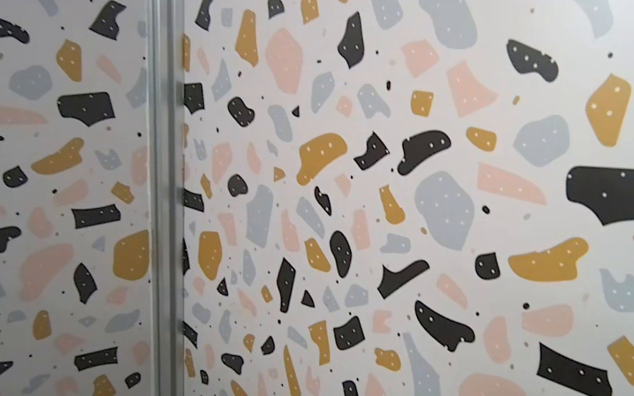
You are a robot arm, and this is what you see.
* **the spot at 521,27 depth from viewpoint (cm):** 33.0
* **distant one of the spot at 152,304, the spot at 114,41:** spot at 152,304
* **measured depth of the spot at 296,137 (cm):** 50.8
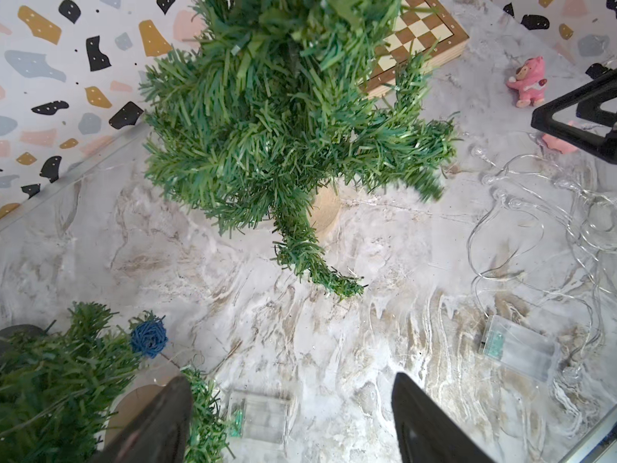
* **the spot at 553,215 depth from viewpoint (cm):** 39.1
* **measured depth of the spot at 84,213 (cm):** 40.1
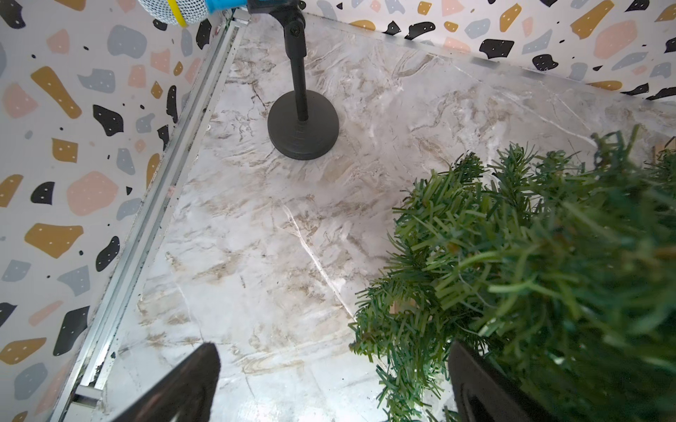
* **the spot at 383,34 depth from viewpoint (cm):** 45.0
* **measured depth of the spot at 329,277 (cm):** 33.3
